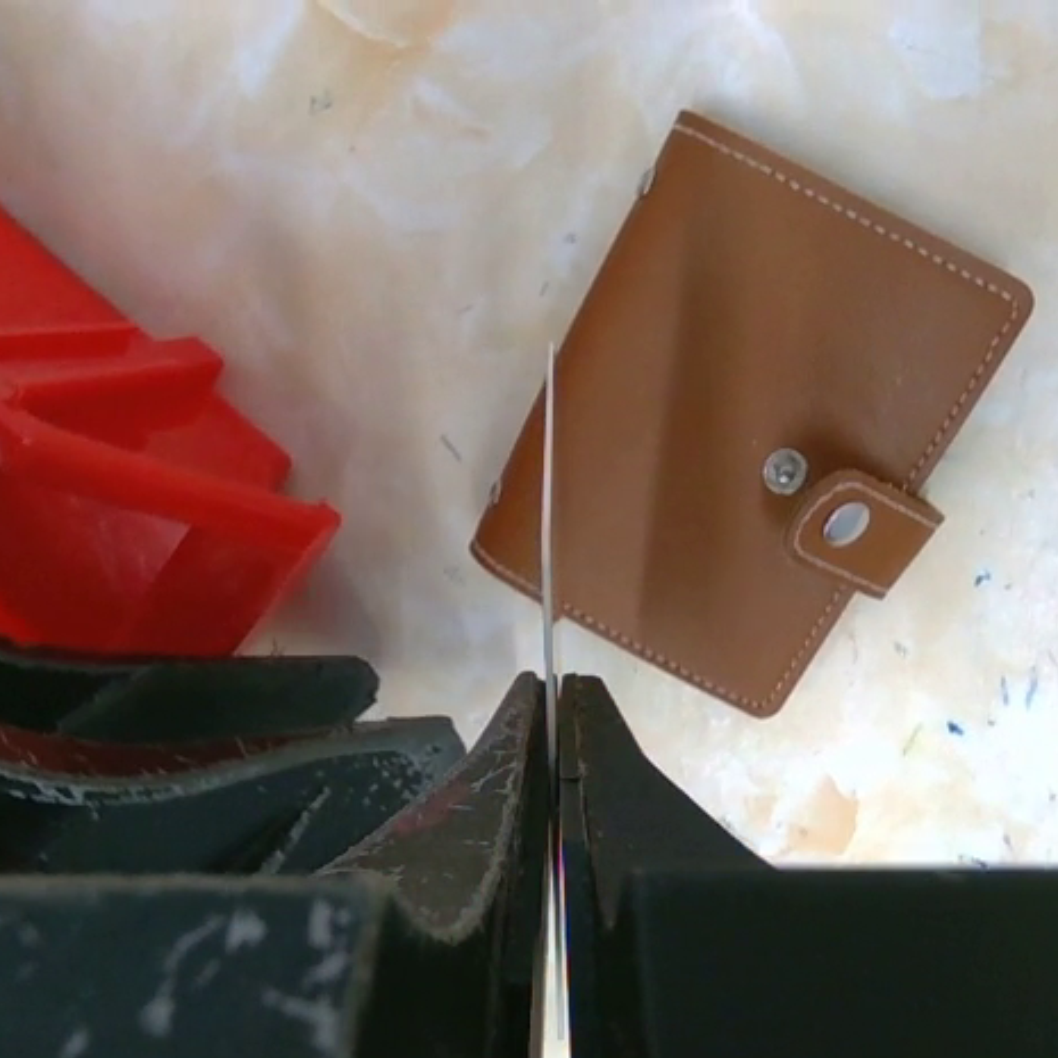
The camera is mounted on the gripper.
the brown card holder grip opening	8 centimetres
sensor-to-brown card holder distance	19 centimetres
